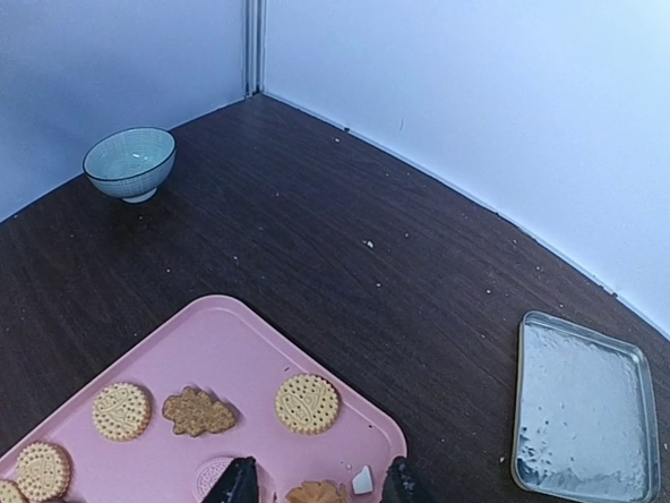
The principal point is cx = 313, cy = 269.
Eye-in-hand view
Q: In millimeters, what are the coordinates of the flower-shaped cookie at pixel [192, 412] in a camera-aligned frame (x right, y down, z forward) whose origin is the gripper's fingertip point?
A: (-91, 51, 168)
